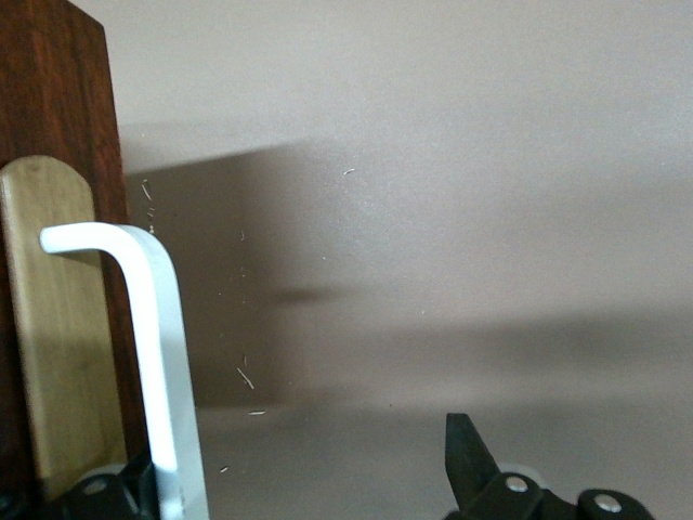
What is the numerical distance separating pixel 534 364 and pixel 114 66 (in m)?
0.33

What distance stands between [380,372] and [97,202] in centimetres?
18.0

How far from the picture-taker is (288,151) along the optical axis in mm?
263

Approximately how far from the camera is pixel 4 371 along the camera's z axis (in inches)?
4.46

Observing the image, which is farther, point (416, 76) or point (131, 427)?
point (416, 76)

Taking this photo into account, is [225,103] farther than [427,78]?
Yes

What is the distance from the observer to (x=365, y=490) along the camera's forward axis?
10.48 inches

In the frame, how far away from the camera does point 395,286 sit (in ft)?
0.84

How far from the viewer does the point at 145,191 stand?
0.28 m

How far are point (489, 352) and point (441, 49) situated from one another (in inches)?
7.10

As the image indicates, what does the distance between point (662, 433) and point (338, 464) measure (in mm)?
189

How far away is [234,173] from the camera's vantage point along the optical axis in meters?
0.27

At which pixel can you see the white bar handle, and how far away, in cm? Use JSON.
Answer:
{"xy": [164, 359], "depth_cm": 11.4}

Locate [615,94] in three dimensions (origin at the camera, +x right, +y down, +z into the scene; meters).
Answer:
(0.146, -0.093, 0.228)

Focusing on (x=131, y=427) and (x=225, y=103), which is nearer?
(x=131, y=427)

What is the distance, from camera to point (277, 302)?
27.0 cm

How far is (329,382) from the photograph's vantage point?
0.875 feet

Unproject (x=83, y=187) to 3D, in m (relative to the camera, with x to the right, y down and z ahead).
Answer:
(-0.087, -0.025, 0.136)
